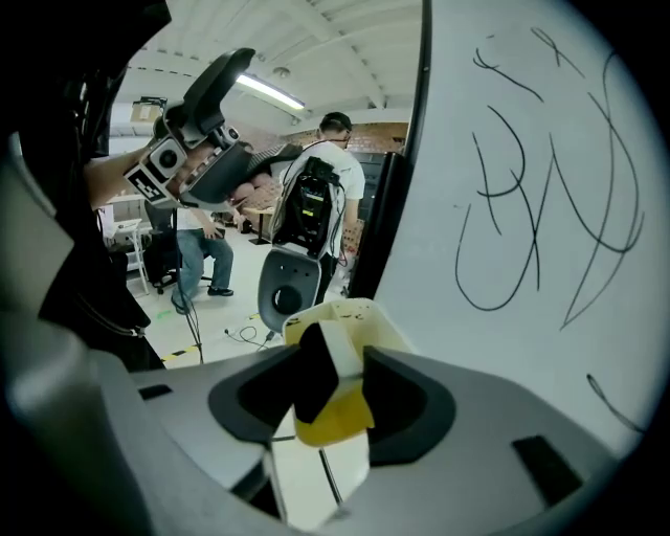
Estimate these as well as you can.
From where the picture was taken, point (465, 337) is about 8.3 cm away.
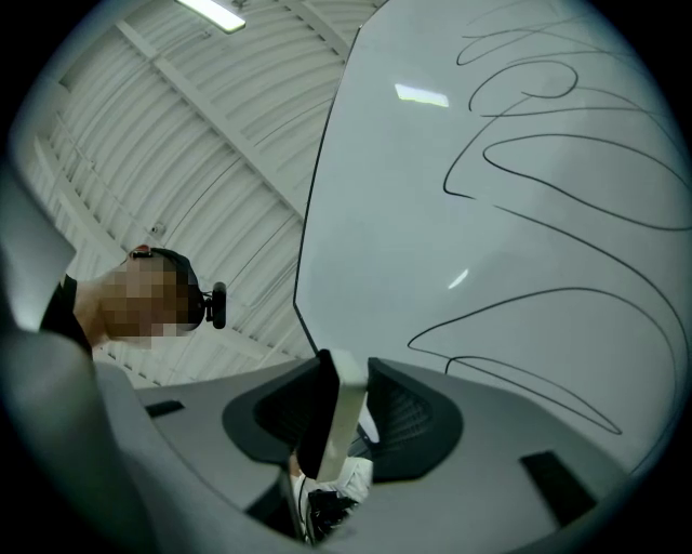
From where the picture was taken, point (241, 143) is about 93.9 cm away.
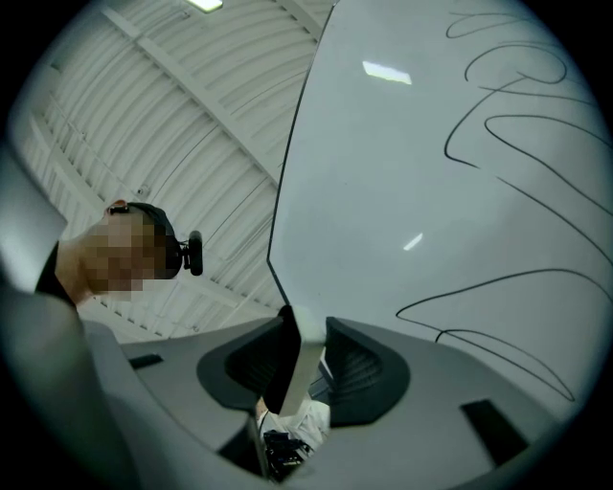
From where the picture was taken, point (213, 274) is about 162.3 cm away.
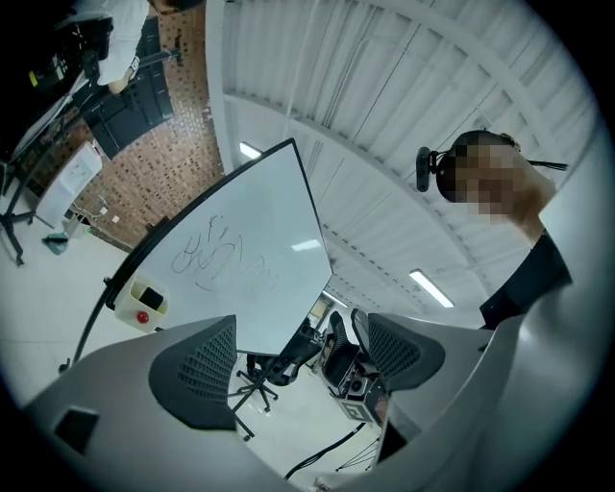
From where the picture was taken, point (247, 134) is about 208.9 cm away.
